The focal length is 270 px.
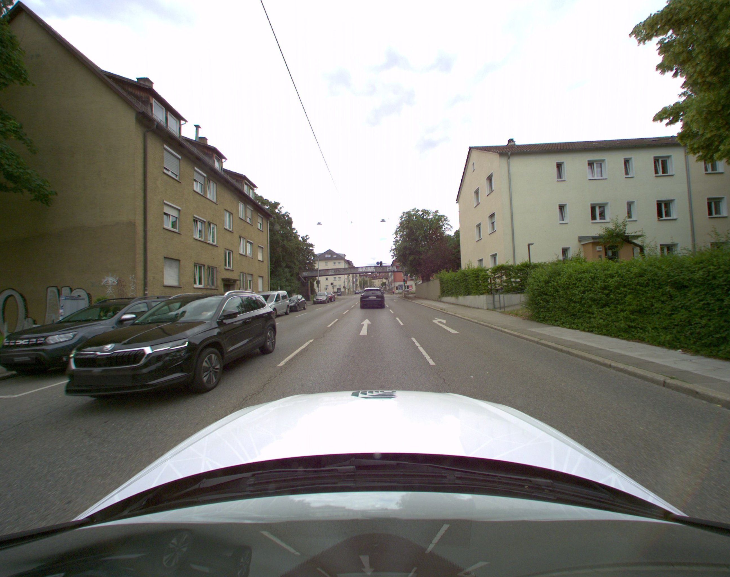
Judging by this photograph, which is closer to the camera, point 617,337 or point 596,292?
point 617,337

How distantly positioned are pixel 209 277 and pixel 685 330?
20.6 m

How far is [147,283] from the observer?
1269cm

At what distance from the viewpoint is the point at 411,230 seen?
118ft

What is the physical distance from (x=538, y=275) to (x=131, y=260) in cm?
1688

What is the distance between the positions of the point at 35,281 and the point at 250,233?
13.1 metres

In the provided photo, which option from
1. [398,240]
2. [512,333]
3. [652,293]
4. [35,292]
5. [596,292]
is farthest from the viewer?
[398,240]

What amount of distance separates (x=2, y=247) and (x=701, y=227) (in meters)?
38.5

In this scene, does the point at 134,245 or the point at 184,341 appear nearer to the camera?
the point at 184,341

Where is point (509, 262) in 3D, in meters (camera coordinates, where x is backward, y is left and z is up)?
(-18.18, -9.29, 1.59)

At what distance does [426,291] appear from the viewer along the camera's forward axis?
3386cm

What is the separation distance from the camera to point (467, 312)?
50.2 feet

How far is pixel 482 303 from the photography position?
16518mm

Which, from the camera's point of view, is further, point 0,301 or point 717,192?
point 717,192

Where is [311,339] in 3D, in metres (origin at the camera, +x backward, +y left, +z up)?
(-8.54, 1.83, -1.63)

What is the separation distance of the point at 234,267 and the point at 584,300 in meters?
20.9

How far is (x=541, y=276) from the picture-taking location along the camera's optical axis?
32.1 ft

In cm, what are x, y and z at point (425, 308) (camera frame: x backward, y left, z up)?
(-2074, -424, -161)

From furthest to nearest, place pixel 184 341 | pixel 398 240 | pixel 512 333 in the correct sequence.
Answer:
pixel 398 240 > pixel 512 333 > pixel 184 341

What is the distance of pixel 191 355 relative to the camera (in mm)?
4266

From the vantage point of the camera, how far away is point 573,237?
1814cm

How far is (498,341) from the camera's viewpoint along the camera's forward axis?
766cm

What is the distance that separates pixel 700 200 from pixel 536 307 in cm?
1858
